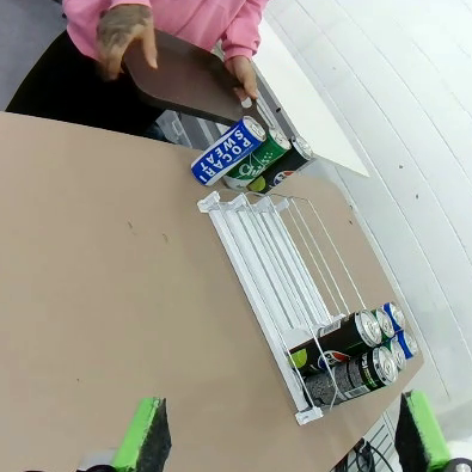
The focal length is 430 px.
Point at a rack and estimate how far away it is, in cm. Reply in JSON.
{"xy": [274, 234], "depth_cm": 80.6}
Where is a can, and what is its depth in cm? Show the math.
Position in the image: (241, 139)
Opposite edges: (197, 179), (259, 123)
Size in pixels = √((259 − 197)² + (179 − 123)²) = 84 px
True size ≈ 14.1 cm
Distance = focal length × true size ÷ size in pixels = 430 × 14.1 ÷ 84 = 72.2 cm
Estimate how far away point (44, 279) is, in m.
0.427
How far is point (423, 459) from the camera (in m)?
0.104
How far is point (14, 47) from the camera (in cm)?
181.0
